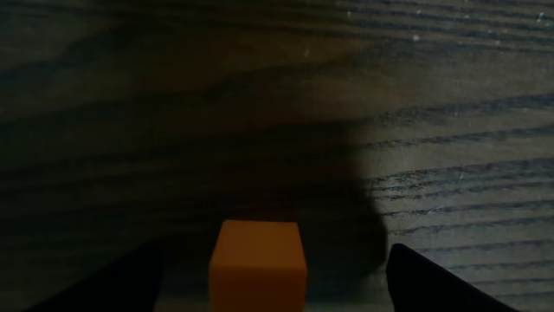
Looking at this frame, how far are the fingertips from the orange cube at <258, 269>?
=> Roughly 1.2 in
